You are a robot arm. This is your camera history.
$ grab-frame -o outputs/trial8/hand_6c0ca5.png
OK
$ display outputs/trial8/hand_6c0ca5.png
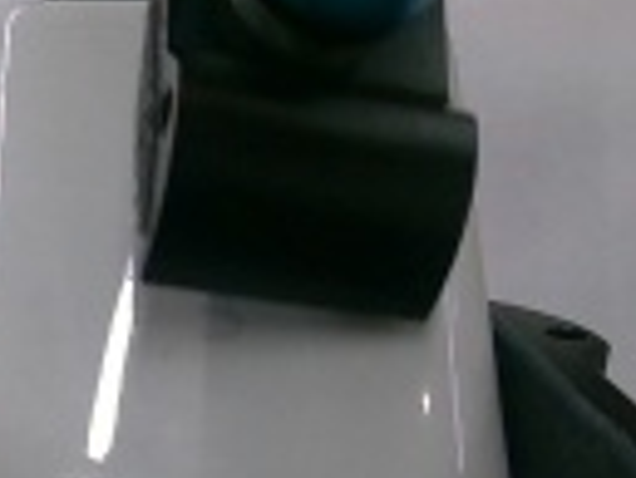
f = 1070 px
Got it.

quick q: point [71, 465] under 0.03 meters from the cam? no
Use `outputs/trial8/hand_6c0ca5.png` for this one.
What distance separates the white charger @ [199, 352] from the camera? 0.092 meters
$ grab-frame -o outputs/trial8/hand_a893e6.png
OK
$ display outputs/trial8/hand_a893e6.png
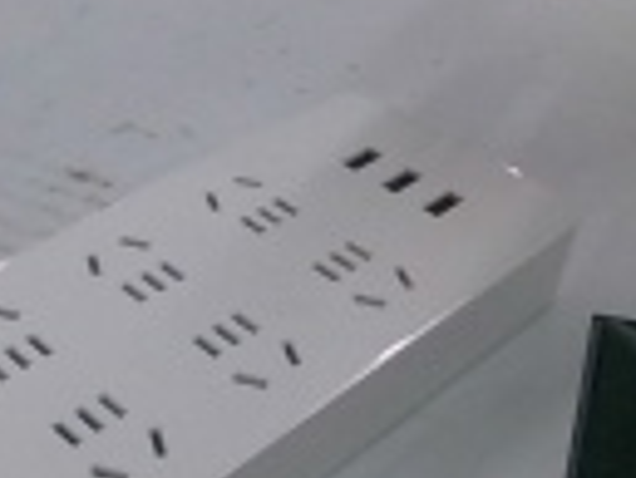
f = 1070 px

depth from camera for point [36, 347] 0.238 meters
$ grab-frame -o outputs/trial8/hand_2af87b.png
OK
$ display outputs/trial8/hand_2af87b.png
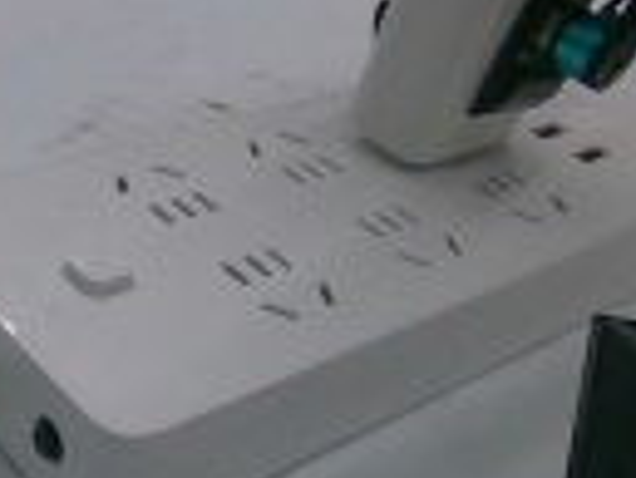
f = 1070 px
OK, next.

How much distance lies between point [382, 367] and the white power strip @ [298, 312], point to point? 0.022 meters
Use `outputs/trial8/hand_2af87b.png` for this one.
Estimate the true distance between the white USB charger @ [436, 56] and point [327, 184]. 0.041 meters
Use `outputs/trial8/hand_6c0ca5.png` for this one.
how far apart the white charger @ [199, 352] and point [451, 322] 0.022 meters
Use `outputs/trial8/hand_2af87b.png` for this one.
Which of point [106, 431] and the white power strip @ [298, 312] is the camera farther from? the white power strip @ [298, 312]
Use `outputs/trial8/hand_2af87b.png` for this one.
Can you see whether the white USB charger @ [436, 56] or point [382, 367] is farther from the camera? the white USB charger @ [436, 56]
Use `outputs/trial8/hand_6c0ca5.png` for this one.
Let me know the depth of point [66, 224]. 0.095 meters
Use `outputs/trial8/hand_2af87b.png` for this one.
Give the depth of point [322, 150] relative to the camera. 0.284 meters
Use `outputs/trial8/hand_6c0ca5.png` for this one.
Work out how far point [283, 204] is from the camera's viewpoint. 0.103 meters
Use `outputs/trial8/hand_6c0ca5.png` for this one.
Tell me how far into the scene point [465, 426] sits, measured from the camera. 0.093 meters
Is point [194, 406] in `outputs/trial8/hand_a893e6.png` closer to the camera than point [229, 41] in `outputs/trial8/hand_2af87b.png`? yes
